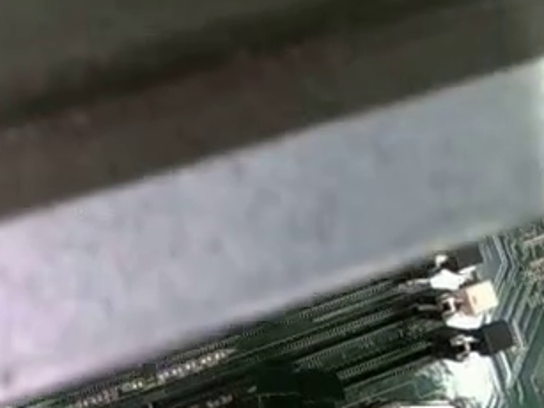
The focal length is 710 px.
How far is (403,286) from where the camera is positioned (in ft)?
0.572

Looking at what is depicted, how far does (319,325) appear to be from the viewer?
0.586ft

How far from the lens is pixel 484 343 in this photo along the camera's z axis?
171 millimetres

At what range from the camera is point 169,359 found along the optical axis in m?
0.172

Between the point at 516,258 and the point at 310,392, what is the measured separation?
78 mm

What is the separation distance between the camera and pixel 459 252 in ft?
0.570

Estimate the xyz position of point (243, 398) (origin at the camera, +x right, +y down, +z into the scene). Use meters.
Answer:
(-0.007, 0.047, 0.175)

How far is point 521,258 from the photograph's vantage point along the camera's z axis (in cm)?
19.2

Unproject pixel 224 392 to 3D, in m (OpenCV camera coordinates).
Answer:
(-0.012, 0.045, 0.175)

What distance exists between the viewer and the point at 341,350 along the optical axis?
0.588ft

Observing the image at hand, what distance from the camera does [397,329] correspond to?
18.2cm

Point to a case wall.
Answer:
(224,52)
